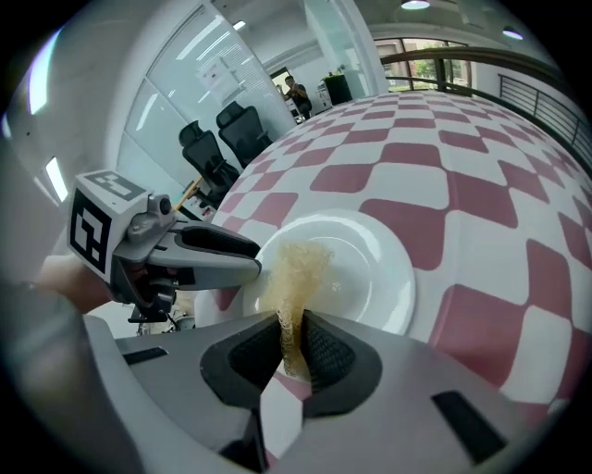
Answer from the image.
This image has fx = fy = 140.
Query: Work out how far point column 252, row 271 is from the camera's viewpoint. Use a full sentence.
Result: Point column 252, row 271 lies at roughly 127 millimetres from the camera.
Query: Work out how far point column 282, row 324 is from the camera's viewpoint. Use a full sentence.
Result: Point column 282, row 324 lies at roughly 93 millimetres from the camera.
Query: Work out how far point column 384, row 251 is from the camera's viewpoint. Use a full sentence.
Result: Point column 384, row 251 lies at roughly 96 millimetres from the camera.
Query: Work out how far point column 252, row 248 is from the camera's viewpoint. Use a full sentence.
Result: Point column 252, row 248 lies at roughly 163 millimetres from the camera.
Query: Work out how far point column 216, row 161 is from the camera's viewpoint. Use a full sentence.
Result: Point column 216, row 161 lies at roughly 1229 millimetres from the camera.
